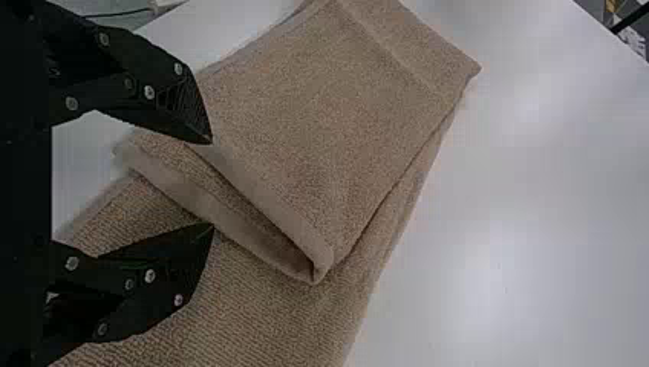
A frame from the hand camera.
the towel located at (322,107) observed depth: 0.27 meters
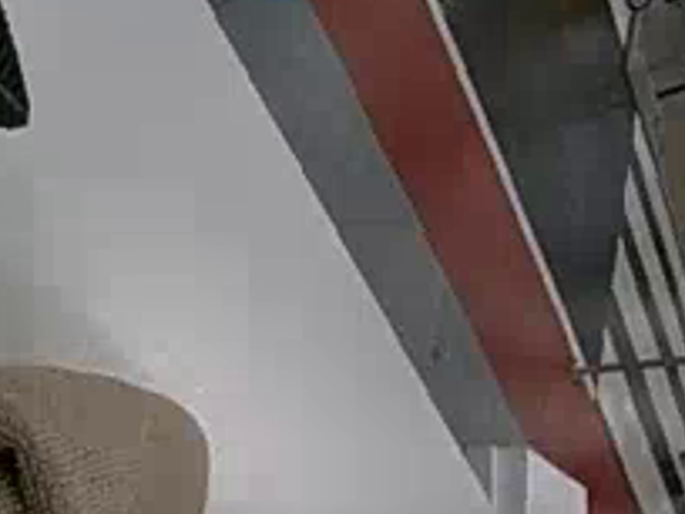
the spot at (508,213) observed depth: 3.25 meters
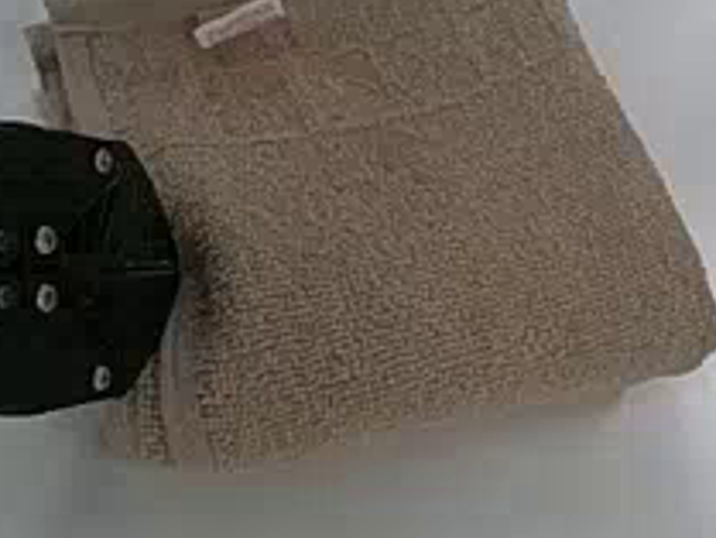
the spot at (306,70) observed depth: 0.26 meters
